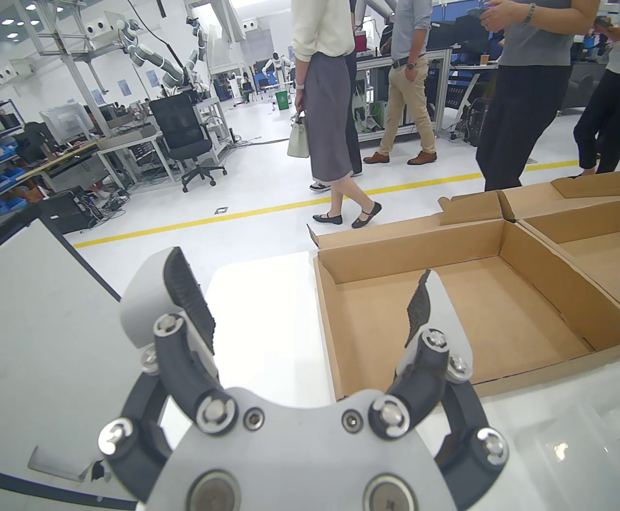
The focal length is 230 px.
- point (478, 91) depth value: 243.7 centimetres.
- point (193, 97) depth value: 309.7 centimetres.
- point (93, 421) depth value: 41.6 centimetres.
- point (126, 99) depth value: 394.7 centimetres.
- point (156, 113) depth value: 261.6 centimetres.
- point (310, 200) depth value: 217.2 centimetres.
